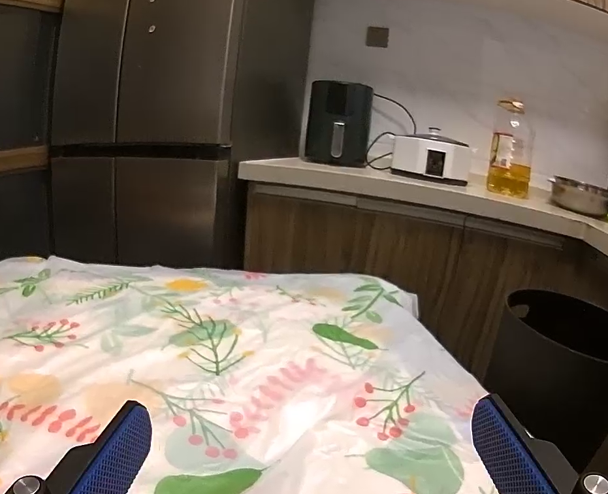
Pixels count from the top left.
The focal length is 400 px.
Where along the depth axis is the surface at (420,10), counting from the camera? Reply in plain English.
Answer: Estimated at 53.3 inches.
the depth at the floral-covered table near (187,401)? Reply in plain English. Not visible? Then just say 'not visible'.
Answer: 12.9 inches or so.
